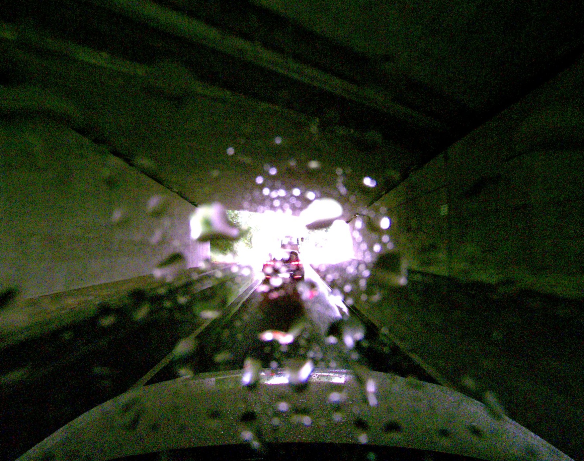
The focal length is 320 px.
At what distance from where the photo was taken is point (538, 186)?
8.71m

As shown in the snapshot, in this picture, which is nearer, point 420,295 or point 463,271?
point 420,295

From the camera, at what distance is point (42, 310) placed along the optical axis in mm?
7740

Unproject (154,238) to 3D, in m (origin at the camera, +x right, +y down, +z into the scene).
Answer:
(-7.64, 0.48, 17.70)

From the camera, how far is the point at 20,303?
837 centimetres

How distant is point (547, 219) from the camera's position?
844 cm

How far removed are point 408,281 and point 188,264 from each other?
16.2 m

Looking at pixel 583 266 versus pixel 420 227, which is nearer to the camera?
pixel 583 266

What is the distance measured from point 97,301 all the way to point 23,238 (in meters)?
2.74

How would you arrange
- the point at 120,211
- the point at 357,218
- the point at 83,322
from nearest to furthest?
the point at 83,322 → the point at 120,211 → the point at 357,218

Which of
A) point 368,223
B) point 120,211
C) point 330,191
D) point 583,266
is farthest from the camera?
point 368,223

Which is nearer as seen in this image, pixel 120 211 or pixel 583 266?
pixel 583 266

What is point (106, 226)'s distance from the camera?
13.1m

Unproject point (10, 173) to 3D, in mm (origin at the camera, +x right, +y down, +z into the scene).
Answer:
(-7656, -1514, 8649)

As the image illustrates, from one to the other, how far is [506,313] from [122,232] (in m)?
14.3

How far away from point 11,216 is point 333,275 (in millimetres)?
12377

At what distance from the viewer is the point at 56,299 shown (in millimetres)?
9191

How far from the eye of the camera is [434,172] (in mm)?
14776

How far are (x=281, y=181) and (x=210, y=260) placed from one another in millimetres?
13155

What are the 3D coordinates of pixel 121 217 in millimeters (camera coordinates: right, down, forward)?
(-7653, -557, 14337)

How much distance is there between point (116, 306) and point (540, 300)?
10632mm

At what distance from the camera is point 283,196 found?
2448cm

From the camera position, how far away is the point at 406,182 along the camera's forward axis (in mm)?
18295
